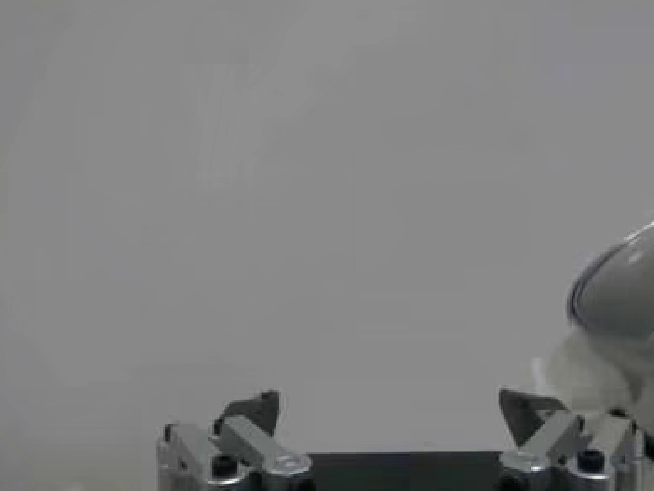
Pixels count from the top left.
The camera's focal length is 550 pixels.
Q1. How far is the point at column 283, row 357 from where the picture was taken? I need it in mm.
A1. 640 millimetres

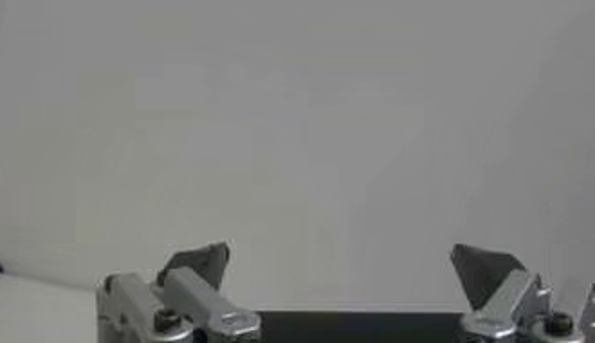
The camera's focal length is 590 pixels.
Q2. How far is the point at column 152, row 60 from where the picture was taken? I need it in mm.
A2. 588 millimetres

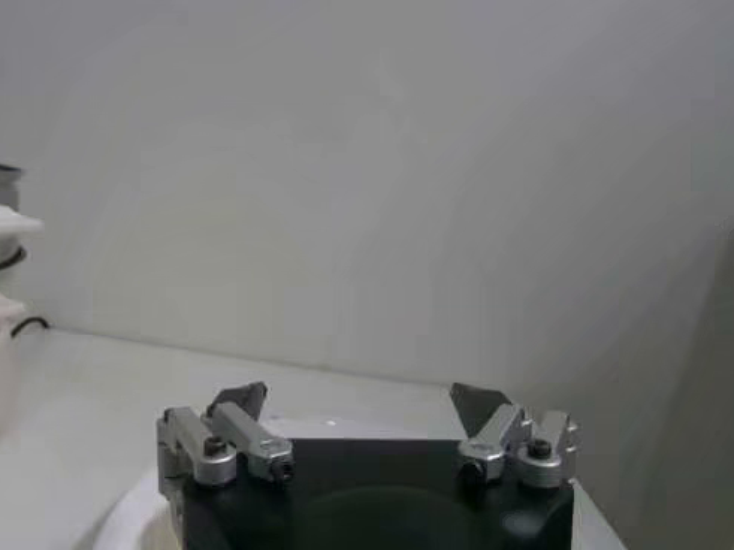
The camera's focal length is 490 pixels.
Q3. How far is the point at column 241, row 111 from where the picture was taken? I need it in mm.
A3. 594 millimetres

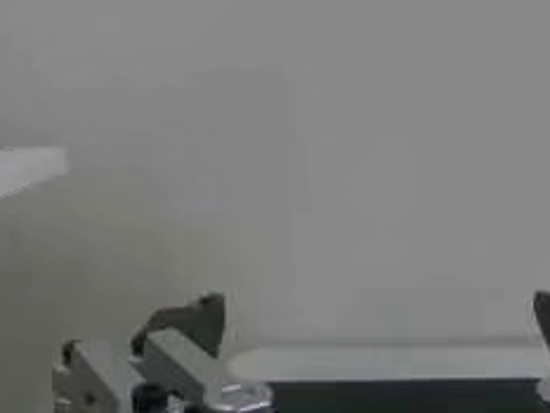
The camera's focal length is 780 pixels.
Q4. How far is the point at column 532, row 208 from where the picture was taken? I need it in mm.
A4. 644 millimetres

